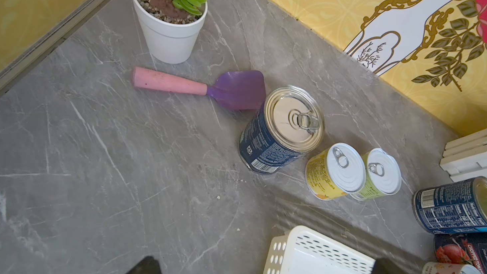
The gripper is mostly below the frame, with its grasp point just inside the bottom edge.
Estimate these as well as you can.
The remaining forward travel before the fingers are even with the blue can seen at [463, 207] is 0.229 m.
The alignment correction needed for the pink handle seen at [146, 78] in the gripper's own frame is 0.156 m left and 0.026 m up.
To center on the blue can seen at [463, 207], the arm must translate right.
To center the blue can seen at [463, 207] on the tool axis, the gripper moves 0.343 m right and 0.173 m down.
